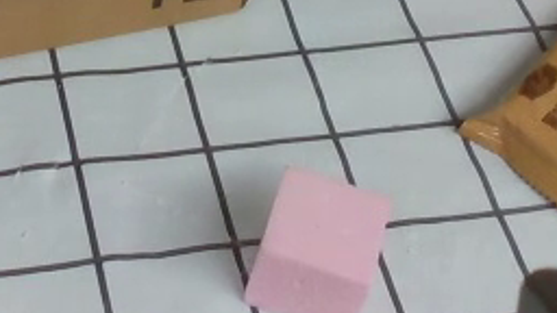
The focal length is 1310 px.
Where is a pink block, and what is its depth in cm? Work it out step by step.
Position in the image: (320, 248)
Opposite edges: (266, 234), (375, 270)
Span in pixels = sqrt((375 - 266)^2 + (270 - 234)^2) = 115 px
True span: about 3.4 cm
Distance = focal length * true span / span in pixels = 1310 * 3.4 / 115 = 38.7 cm
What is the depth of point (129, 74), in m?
0.484
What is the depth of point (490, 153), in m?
0.474
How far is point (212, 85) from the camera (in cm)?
48.4
